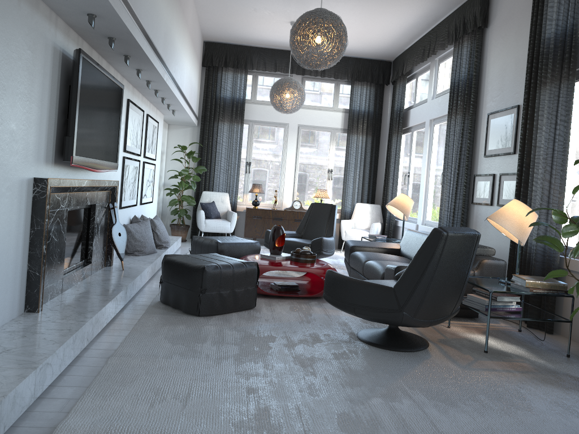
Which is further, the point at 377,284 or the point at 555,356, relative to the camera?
the point at 555,356

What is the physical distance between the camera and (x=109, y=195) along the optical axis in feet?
14.4

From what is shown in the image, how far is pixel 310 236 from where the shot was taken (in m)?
6.37

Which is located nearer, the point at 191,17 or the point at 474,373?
the point at 474,373

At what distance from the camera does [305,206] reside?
28.4ft

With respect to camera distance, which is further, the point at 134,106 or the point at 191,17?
the point at 191,17

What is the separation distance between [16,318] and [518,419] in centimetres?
257

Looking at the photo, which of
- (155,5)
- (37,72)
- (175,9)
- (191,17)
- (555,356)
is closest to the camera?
(37,72)

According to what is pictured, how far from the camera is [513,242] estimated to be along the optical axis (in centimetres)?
442

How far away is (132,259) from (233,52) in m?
4.58

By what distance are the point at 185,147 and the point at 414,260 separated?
5.48m

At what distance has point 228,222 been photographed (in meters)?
7.76

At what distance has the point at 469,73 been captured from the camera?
565 cm

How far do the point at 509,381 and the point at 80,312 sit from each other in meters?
2.46

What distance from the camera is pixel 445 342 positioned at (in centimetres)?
342

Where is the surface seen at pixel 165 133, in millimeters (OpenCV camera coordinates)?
(-2036, -1053, 8258)

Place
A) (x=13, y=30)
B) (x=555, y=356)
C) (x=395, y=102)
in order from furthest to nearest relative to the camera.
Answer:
(x=395, y=102)
(x=555, y=356)
(x=13, y=30)

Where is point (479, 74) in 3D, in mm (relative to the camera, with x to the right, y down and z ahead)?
(2125, -1370, 5596)

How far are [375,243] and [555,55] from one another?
2624 mm

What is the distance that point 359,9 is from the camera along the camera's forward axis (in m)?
6.34

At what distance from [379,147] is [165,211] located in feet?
12.5

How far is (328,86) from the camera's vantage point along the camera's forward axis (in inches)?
341

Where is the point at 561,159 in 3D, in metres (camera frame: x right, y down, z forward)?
(2.13, -0.30, 3.92)
